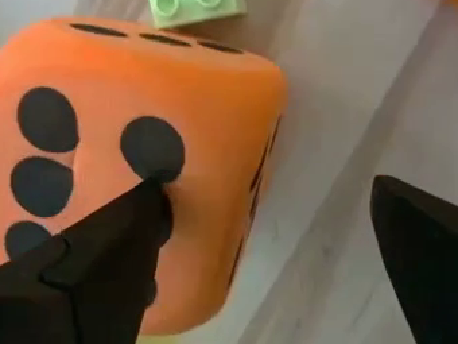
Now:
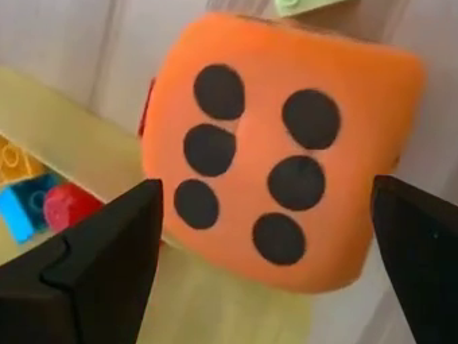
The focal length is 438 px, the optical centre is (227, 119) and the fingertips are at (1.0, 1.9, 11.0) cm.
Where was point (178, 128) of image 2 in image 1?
[3, 162]
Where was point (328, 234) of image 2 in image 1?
[182, 272]
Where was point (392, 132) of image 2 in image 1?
[243, 163]
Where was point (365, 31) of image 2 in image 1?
[252, 45]
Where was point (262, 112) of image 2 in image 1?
[99, 142]
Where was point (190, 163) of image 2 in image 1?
[20, 203]
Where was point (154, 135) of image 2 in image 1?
out of view
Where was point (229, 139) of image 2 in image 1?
[65, 174]
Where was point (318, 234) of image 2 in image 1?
[172, 272]
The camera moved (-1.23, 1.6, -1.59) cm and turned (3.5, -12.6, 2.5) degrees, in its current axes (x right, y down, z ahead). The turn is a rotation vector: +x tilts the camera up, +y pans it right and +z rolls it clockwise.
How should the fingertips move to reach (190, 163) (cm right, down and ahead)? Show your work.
Same point in image 1: (20, 203)
Lens distortion: small
Without the rotation = (20, 203) rotated by (-3.5, 12.6, -2.5) degrees = (130, 230)
Disparity in y = 230 - 163 = 67 px
Pixels from centre = 230 - 119 = 111 px
Depth = (focal length * move down - pixels from centre * move ahead) / disparity = (438 * 1.6 - 111 * (-1.59)) / 67 = (700.8 - (-176.49)) / 67 = 877.29 / 67 = 13.1 cm
Right of the camera = (x - centre x) * depth / focal length = (190 - 227) * 13.1 / 438 = -1.1 cm
Down from the camera = (y - centre y) * depth / focal length = (163 - 119) * 13.1 / 438 = 1.3 cm
From the fingertips = (right, down, depth) - fingertips = (-1.1, 1.3, 13.1) - (1.0, 1.9, 11.0) = (-2.1, -0.6, 2.1) cm
Between the fingers? no
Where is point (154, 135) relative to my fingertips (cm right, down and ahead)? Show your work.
Same point in image 1: out of view, so can't triangulate
Depth: about 14.3 cm
Right of the camera = (x - centre x) * depth / focal length = (154 - 227) * 14.3 / 438 = -2.4 cm
Down from the camera = (y - centre y) * depth / focal length = (135 - 119) * 14.3 / 438 = 0.5 cm
From the fingertips = (right, down, depth) - fingertips = (-2.4, 0.5, 14.3) - (1.0, 1.9, 11.0) = (-3.4, -1.4, 3.3) cm
Between the fingers? no
